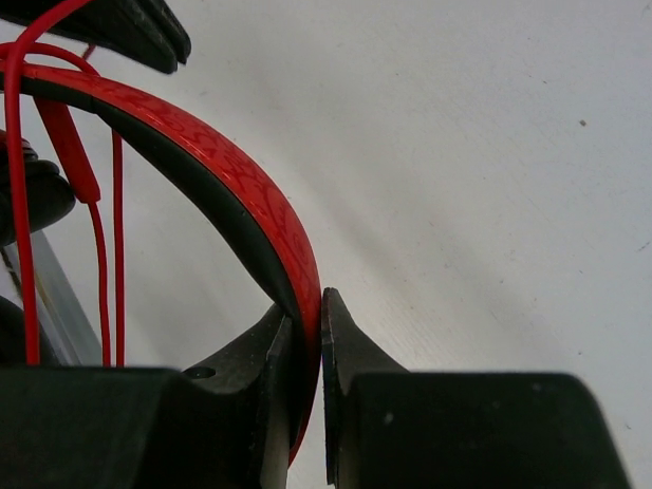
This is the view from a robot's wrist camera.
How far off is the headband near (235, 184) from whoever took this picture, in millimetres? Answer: 106
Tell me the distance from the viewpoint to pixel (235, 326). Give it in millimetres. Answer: 354
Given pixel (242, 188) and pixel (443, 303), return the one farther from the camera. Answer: pixel (443, 303)
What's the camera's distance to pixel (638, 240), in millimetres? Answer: 355
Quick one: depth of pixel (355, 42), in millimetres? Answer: 437
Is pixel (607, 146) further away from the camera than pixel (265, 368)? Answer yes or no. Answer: yes
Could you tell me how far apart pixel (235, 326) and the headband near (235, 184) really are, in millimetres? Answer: 268
